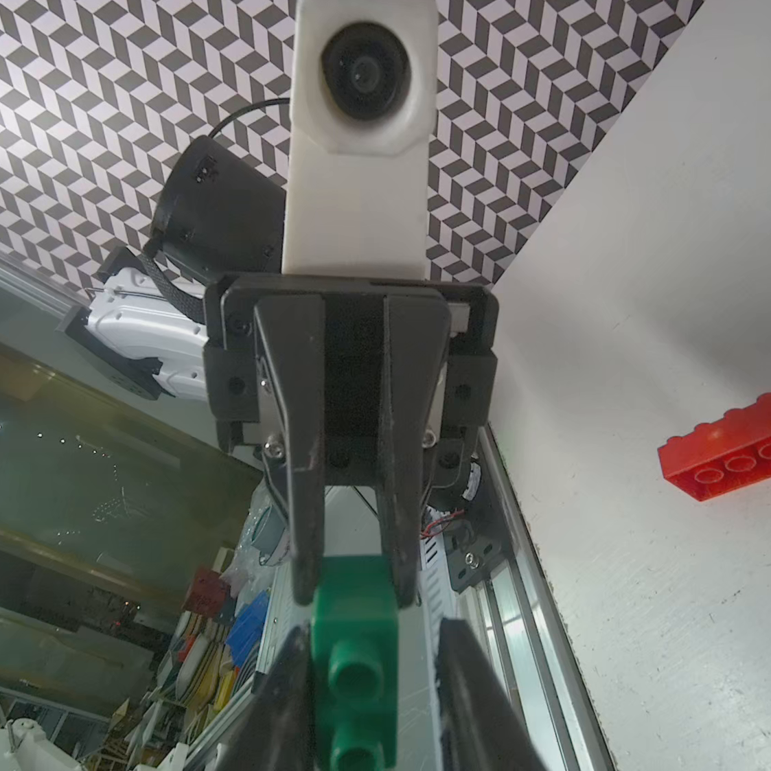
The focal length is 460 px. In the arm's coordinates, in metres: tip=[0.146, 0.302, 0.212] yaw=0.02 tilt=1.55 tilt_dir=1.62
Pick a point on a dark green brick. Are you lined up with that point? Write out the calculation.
Dark green brick: at (354, 614)
Going straight down, the gripper lands: below the image
Error right in the image ~ 0.012 m
Error up in the image ~ -0.006 m, ignoring height (the point only appears above the landing spot because of the viewpoint)
Image right, in the arm's axes = (cos(yaw), sin(yaw)) = (cos(0.02), sin(0.02)) = (1.000, 0.020)
Image up, in the arm's axes = (-sin(yaw), cos(yaw)) = (-0.020, 1.000)
Move = error right * image right + error up * image up = 0.012 * (1.000, 0.020) + (-0.006) * (-0.020, 1.000) = (0.012, -0.006) m
New position = tip + move = (0.146, 0.302) + (0.012, -0.006) = (0.158, 0.296) m
Length of the move = sqrt(0.012**2 + (-0.006)**2) = 0.013 m
Lined up (within 0.02 m)? 0.013 < 0.02, so yes
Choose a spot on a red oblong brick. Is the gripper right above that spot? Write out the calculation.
Red oblong brick: at (746, 456)
Going straight down, the gripper lands: below the image
Error right in the image ~ 0.066 m
Error up in the image ~ 0.122 m
Image right, in the arm's axes = (cos(yaw), sin(yaw)) = (cos(0.02), sin(0.02)) = (1.000, 0.020)
Image up, in the arm's axes = (-sin(yaw), cos(yaw)) = (-0.020, 1.000)
Move = error right * image right + error up * image up = 0.066 * (1.000, 0.020) + 0.122 * (-0.020, 1.000) = (0.064, 0.123) m
New position = tip + move = (0.146, 0.302) + (0.064, 0.123) = (0.210, 0.425) m
Length of the move = sqrt(0.064**2 + 0.123**2) = 0.139 m
Lined up (within 0.02 m)? 0.139 >= 0.02, so no
